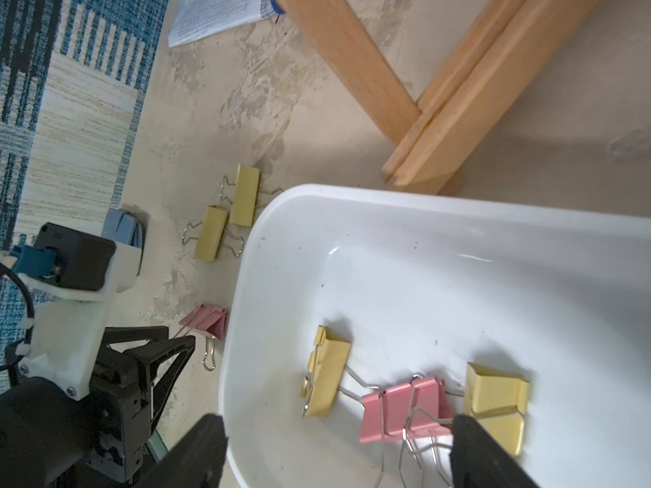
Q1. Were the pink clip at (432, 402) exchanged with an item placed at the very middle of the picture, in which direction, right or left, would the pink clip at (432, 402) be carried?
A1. Left

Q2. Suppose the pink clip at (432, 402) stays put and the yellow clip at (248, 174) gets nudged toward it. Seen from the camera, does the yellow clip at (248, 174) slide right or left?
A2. Right

